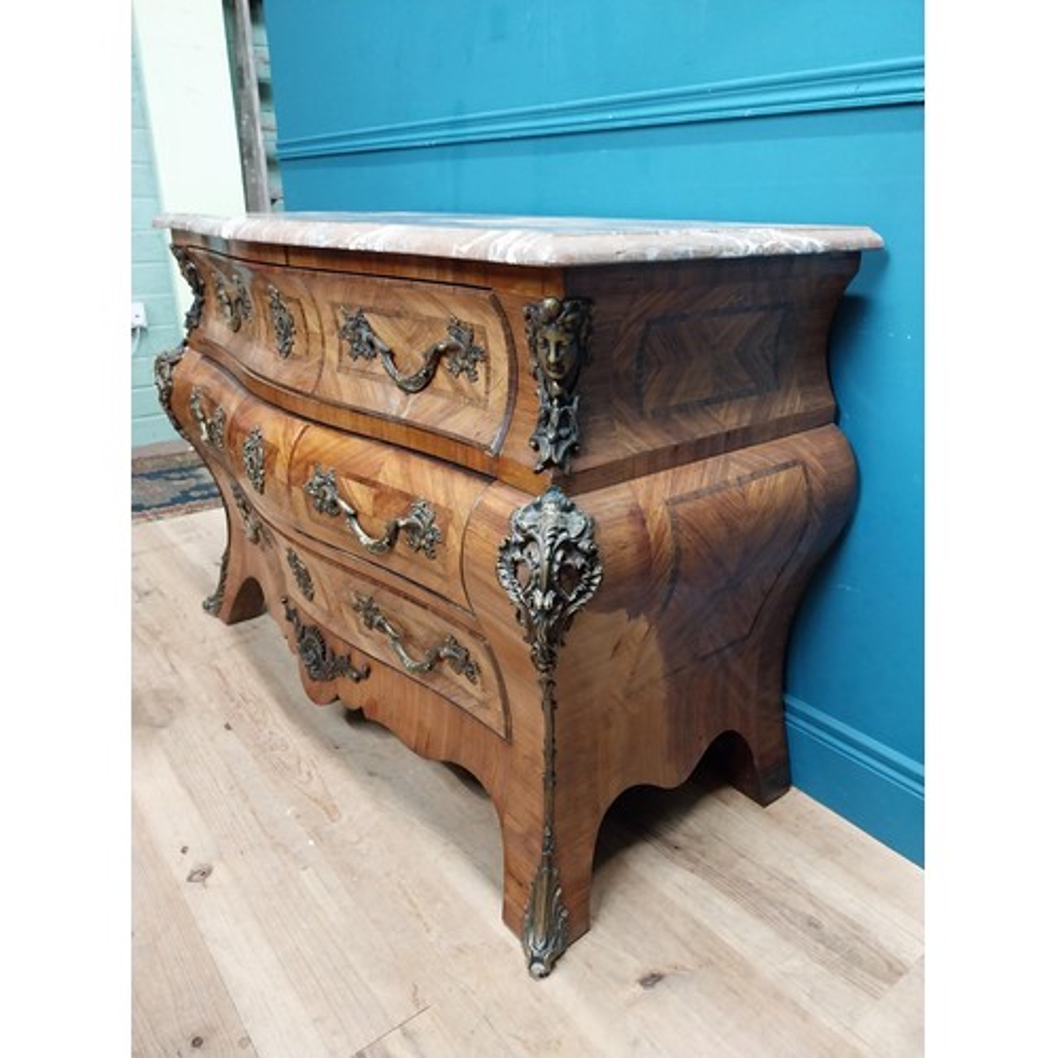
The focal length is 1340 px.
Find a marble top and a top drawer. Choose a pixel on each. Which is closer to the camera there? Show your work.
Marble top: at (523, 233), depth ≈ 176.4 cm
Top drawer: at (365, 341), depth ≈ 216.7 cm
Compare the depths: 176.4 < 216.7
Closer: marble top
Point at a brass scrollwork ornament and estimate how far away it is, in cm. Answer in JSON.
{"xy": [546, 612], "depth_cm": 185.4}
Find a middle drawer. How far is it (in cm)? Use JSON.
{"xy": [343, 485], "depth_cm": 221.5}
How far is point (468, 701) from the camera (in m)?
2.187
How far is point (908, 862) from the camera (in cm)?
234.7
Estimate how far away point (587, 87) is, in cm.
265.1
